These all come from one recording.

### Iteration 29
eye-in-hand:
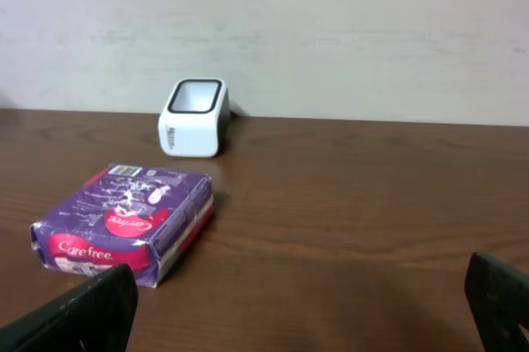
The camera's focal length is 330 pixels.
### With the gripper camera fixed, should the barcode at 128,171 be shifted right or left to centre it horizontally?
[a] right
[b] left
a

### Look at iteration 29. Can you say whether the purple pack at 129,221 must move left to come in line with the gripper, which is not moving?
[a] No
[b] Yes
a


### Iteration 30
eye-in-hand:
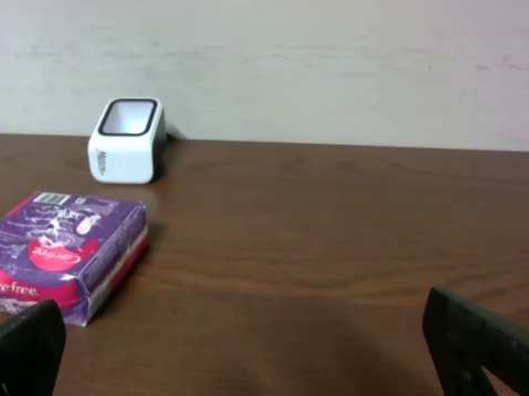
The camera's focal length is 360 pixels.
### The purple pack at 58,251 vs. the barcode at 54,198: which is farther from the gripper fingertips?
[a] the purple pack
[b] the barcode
b

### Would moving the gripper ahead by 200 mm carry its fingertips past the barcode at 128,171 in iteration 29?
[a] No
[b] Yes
a

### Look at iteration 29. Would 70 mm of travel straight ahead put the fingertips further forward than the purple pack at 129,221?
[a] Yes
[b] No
b

